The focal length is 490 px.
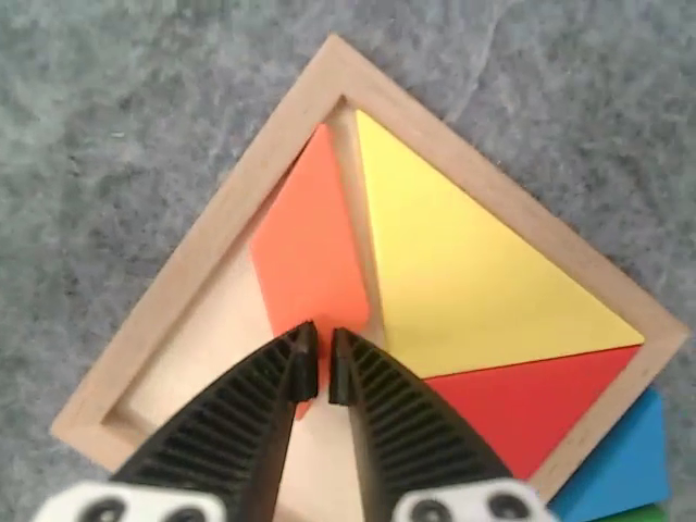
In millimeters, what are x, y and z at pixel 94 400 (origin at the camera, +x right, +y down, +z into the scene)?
(-68, 40, 135)

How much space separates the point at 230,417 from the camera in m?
0.09

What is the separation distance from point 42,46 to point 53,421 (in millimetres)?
97

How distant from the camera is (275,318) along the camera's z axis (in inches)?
5.30

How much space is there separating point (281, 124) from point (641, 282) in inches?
4.32

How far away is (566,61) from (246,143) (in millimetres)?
85

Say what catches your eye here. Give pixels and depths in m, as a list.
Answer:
- large yellow triangle [457,272]: 0.132 m
- square wooden tray [208,256]: 0.130 m
- red triangle [533,402]: 0.139 m
- orange parallelogram [309,261]: 0.131 m

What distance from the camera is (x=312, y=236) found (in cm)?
13.0

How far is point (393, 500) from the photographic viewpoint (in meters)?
0.08

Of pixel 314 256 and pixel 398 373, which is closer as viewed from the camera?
pixel 398 373

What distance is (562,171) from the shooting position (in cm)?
13.4

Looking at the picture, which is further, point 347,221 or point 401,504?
point 347,221

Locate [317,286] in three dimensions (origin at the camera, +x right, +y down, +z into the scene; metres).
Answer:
(-0.007, 0.008, 0.131)

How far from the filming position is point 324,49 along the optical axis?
119 millimetres

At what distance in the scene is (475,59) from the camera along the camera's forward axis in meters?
0.13

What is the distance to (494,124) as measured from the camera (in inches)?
5.14

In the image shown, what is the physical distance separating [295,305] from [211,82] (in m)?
0.06
